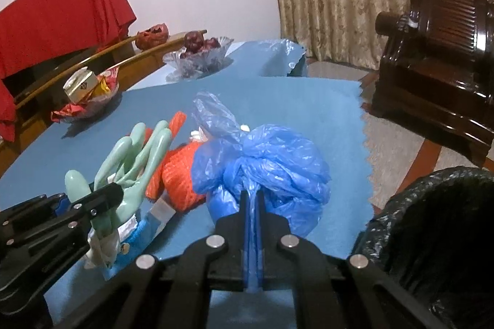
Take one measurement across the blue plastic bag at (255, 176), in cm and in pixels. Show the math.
Physical span ≈ 9.3 cm
Edge pixels: (197, 150), (322, 207)
Span in pixels = √((322 − 197)² + (207 − 150)²) = 137 px
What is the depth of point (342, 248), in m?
0.198
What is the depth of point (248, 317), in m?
0.157
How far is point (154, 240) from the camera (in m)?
0.239
